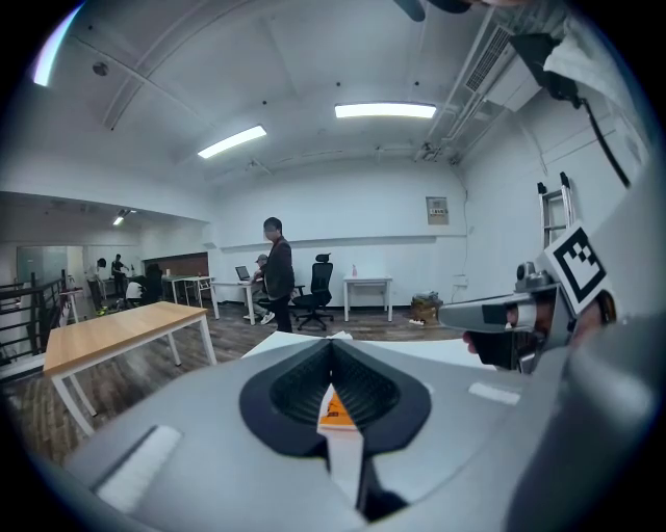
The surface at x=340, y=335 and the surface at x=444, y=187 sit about 3.10 m from each other.
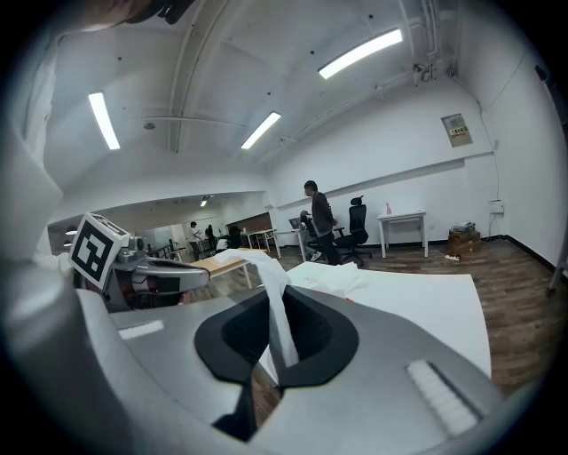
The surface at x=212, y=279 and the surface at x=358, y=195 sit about 3.60 m from each other.
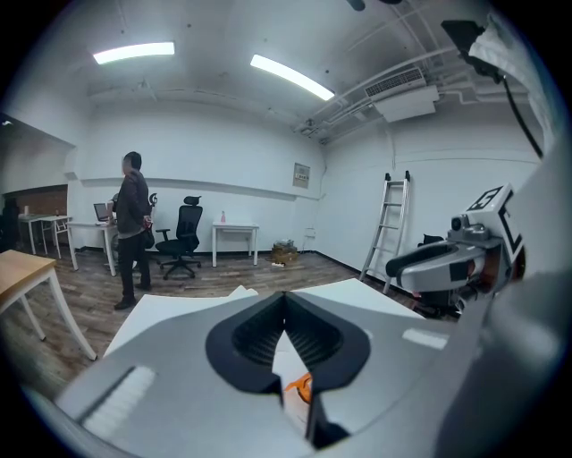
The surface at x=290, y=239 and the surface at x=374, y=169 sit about 2.16 m from each other.
